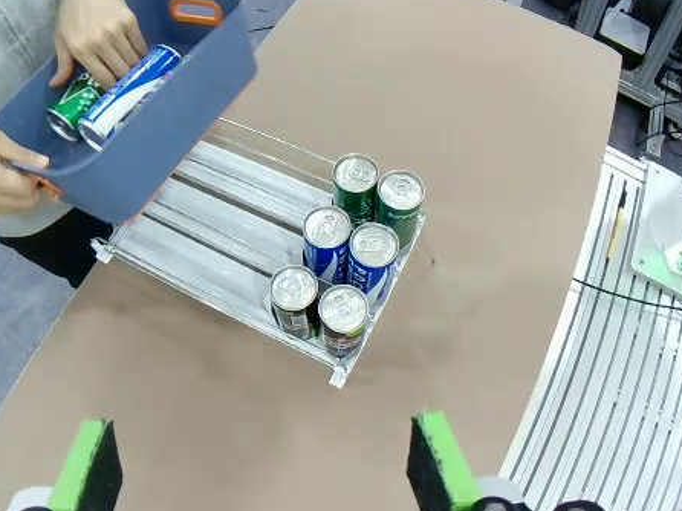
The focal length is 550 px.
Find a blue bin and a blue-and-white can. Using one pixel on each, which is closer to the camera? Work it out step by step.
Blue bin: pixel (112, 182), depth ≈ 50.8 cm
Blue-and-white can: pixel (373, 247), depth ≈ 56.2 cm
Compare the depths: 50.8 < 56.2
Answer: blue bin
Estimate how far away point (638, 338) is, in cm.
74.7
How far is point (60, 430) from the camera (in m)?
0.653
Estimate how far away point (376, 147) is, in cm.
78.2
